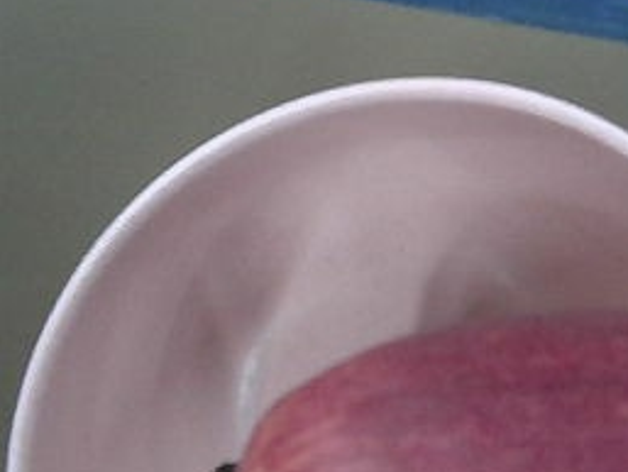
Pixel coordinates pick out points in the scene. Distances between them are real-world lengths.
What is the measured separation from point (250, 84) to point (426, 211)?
0.133 ft

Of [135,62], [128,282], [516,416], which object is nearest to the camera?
[516,416]

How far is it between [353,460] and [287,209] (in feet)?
0.350

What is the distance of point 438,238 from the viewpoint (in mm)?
218

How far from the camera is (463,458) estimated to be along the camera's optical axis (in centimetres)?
11.1

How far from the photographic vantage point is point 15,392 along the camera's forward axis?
22.0 centimetres

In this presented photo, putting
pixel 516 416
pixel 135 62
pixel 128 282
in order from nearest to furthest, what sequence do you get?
pixel 516 416 < pixel 128 282 < pixel 135 62

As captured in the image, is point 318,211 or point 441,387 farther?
point 318,211

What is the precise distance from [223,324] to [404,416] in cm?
10.6

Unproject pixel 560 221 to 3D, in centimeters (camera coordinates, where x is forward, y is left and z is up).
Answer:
(20.9, -4.6, 0.3)

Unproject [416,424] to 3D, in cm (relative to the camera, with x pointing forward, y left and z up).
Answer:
(11.5, -1.0, -1.9)

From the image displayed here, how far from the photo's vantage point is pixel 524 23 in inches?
8.62

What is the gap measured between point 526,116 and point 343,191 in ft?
0.183

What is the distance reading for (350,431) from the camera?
0.379ft

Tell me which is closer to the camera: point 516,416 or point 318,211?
point 516,416

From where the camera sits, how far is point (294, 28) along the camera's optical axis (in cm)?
21.7

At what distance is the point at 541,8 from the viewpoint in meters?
0.219

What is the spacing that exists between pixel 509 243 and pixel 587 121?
0.054 m

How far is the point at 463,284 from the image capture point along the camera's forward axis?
0.725ft

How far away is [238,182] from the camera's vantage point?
0.191 meters

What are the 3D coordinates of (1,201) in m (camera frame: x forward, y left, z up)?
(0.217, 0.057, 0.006)
